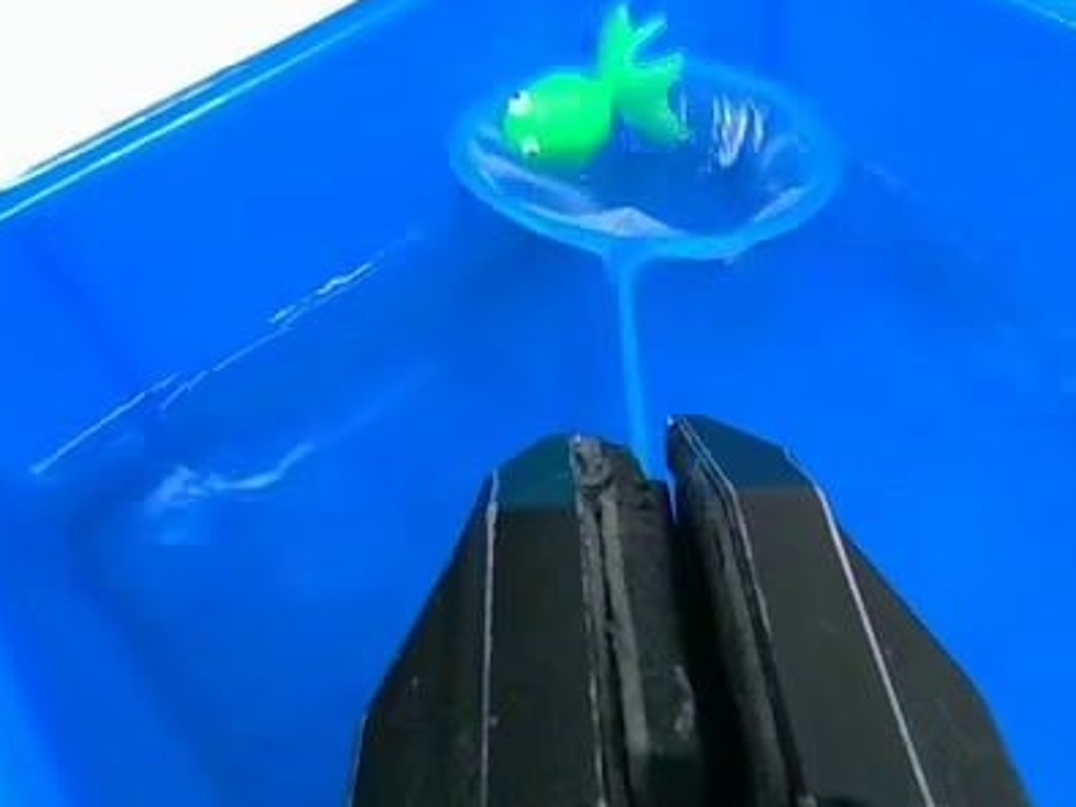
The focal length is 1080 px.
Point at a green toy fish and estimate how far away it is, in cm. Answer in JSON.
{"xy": [559, 118], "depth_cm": 22.3}
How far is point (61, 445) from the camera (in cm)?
21.8
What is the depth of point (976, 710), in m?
0.061
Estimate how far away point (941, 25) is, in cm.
21.4
